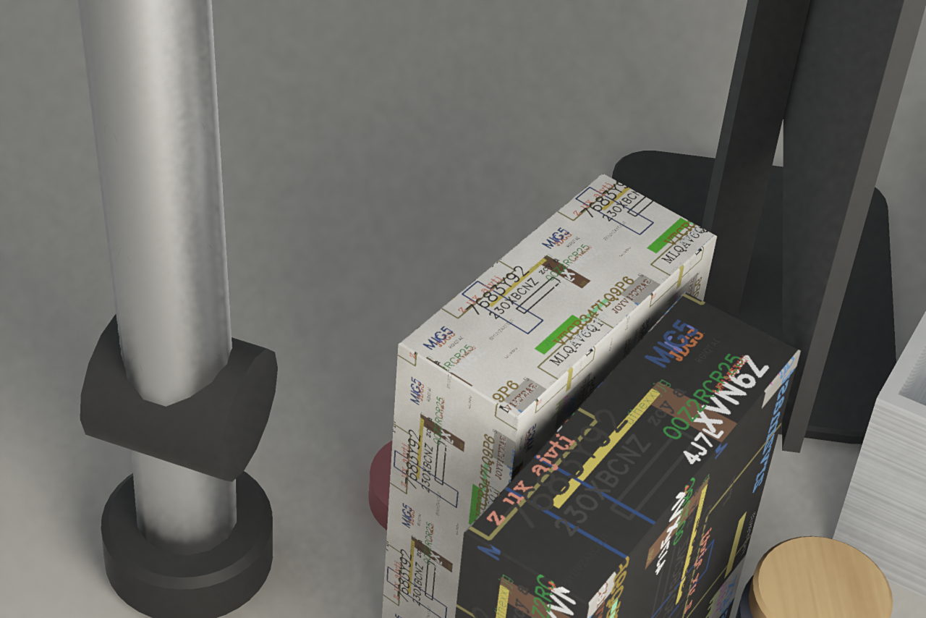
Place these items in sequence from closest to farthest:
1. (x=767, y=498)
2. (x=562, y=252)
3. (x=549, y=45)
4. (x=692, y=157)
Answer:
(x=562, y=252)
(x=767, y=498)
(x=692, y=157)
(x=549, y=45)

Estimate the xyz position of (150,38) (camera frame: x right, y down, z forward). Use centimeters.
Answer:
(-11.4, -9.9, 72.2)

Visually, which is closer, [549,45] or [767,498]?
[767,498]

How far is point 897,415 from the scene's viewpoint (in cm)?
94.1

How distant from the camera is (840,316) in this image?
113.7 cm

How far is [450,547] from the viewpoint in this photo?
88.0 centimetres

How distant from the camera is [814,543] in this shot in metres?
0.87

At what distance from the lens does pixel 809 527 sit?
40.81 inches

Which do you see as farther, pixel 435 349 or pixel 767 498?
pixel 767 498

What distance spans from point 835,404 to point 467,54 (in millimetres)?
370

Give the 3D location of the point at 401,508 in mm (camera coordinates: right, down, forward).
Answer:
(-28, 90, 888)

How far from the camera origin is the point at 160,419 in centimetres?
87.8

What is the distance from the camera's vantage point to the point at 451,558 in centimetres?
88.5

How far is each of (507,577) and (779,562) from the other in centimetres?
16.0

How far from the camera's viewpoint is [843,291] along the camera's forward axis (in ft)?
2.65

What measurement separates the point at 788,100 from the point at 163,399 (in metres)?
0.37

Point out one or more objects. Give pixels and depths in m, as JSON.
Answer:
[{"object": "monitor", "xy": [826, 198], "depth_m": 0.839}]

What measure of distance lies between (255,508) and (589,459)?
24.8cm
